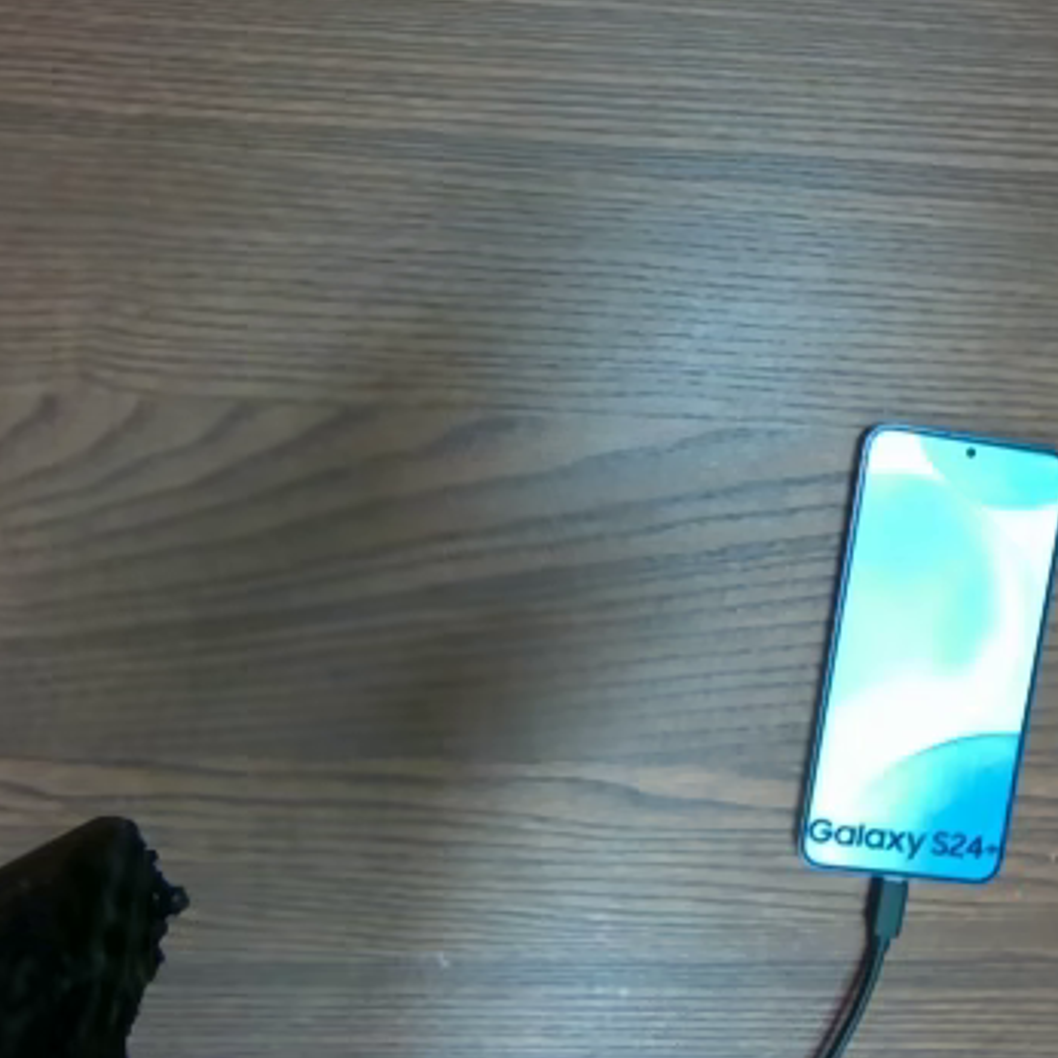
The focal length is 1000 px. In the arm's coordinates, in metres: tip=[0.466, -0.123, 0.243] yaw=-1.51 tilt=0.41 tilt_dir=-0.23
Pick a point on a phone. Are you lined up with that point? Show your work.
Phone: at (961, 496)
Spot straight below the gripper: (550, 573)
Error right in the picture ≈ 0.141 m
Error up in the picture ≈ 0.026 m
Picture right, in the arm's axes = (cos(yaw), sin(yaw)) = (cos(-1.51), sin(-1.51)) = (0.061, -0.998)
Picture up, in the arm's axes = (-sin(yaw), cos(yaw)) = (0.998, 0.061)
Move = error right × picture right + error up × picture up = 0.141 × (0.061, -0.998) + 0.026 × (0.998, 0.061) = (0.035, -0.139) m
Goal = tip + move = (0.466, -0.123) + (0.035, -0.139) = (0.501, -0.262) m
Distance to move = √(0.035² + (-0.139)²) = 0.143 m
Lined up (within 0.02 m)? 0.143 ≥ 0.02, so no
